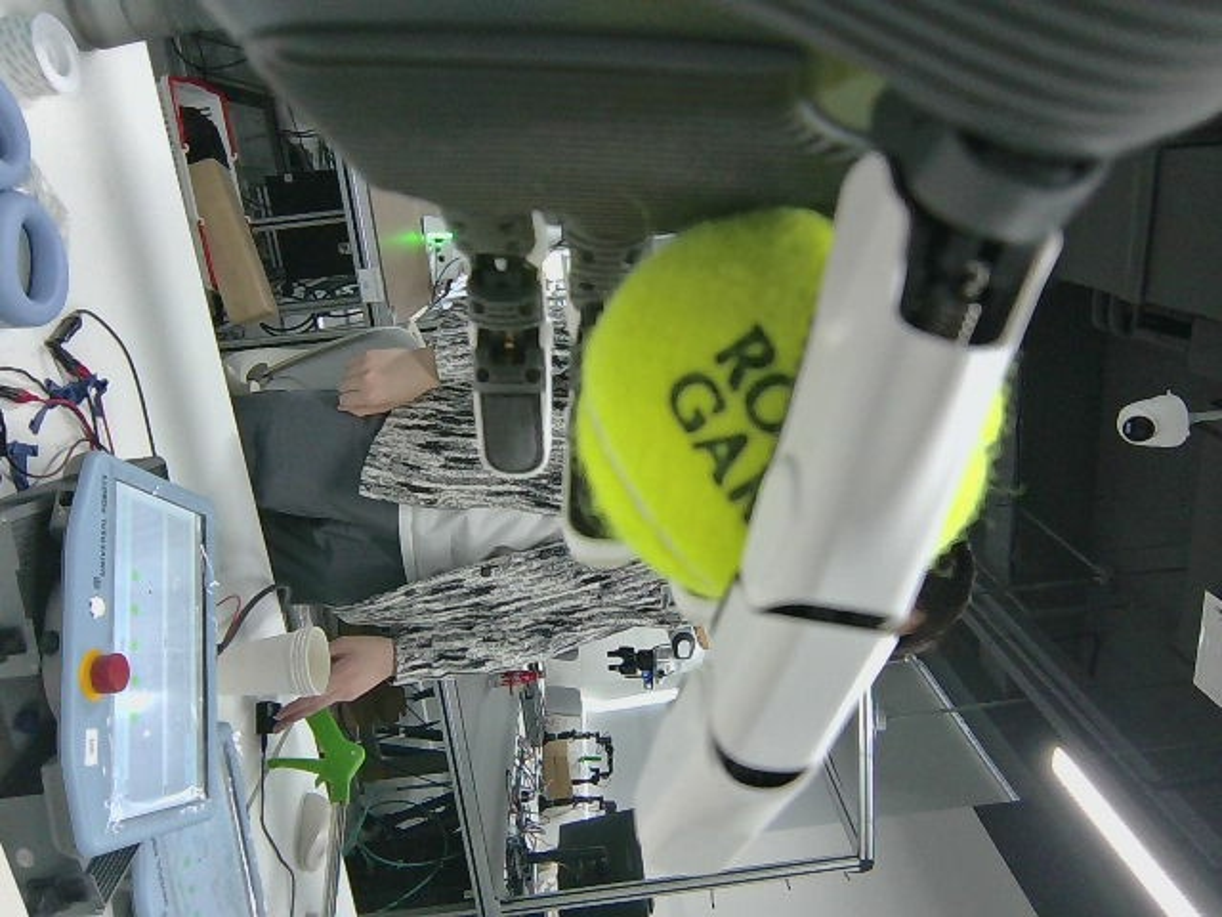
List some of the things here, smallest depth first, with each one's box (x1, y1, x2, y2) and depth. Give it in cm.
1. blue ring: [0, 191, 69, 327]; 68.0 cm
2. blue ring: [0, 82, 31, 189]; 68.5 cm
3. white tape roll: [0, 13, 80, 101]; 76.8 cm
4. green clamp: [269, 711, 365, 804]; 119.5 cm

